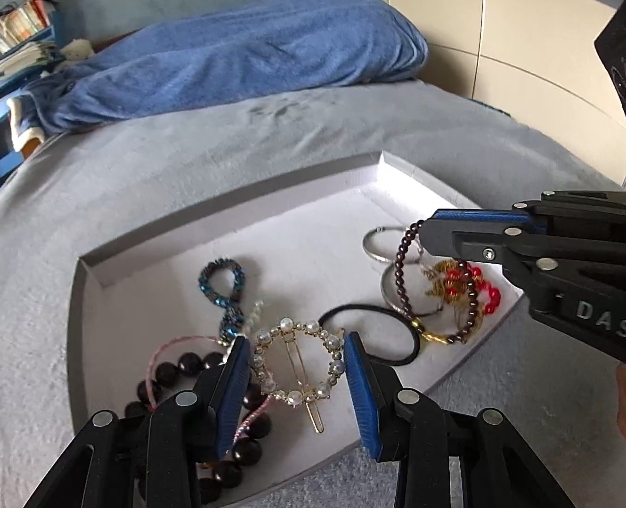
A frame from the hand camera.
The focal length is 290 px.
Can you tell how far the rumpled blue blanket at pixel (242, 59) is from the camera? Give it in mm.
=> Close to 688 millimetres.
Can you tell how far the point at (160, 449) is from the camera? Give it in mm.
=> Close to 50 millimetres.
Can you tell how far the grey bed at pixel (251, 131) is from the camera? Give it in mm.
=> Close to 434 millimetres.
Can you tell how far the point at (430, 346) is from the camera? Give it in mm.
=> Close to 159 millimetres.
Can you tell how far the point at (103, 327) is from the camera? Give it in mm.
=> Close to 161 millimetres.
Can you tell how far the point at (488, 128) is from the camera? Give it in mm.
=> Close to 526 millimetres.
